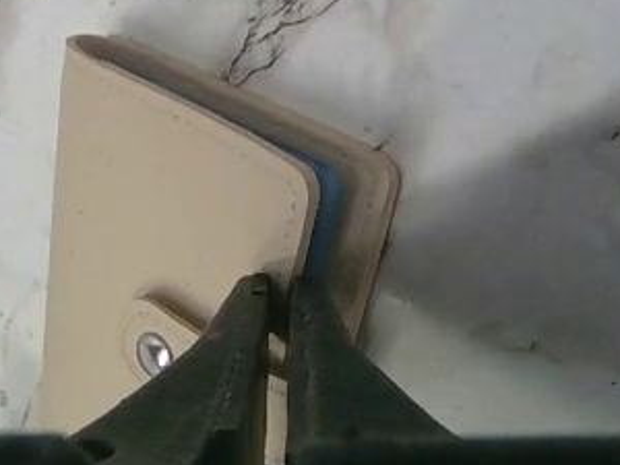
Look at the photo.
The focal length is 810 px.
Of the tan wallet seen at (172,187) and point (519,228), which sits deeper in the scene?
the tan wallet seen at (172,187)
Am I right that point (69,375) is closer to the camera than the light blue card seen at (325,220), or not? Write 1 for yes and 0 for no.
0
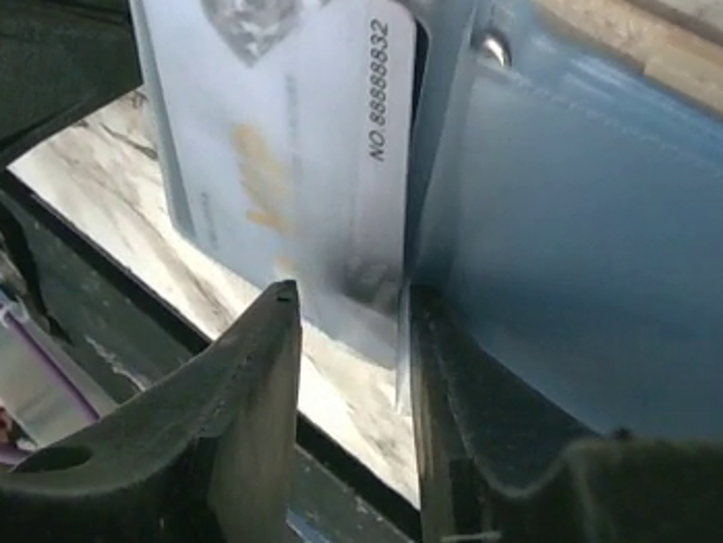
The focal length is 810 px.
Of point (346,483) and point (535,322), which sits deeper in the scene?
point (346,483)
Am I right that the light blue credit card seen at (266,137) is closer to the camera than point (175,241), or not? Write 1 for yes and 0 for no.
1
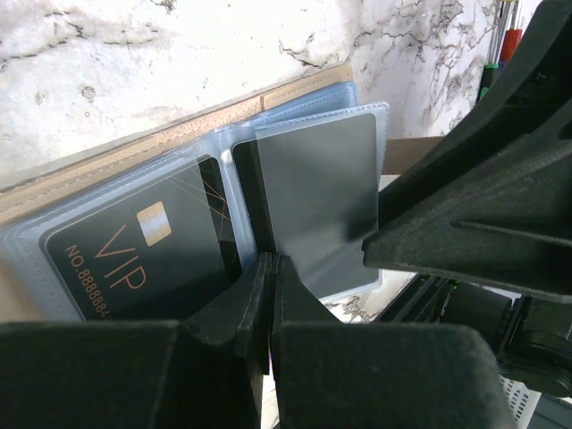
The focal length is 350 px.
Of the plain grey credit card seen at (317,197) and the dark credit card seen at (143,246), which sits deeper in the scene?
the plain grey credit card
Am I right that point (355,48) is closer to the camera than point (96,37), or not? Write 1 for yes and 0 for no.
0
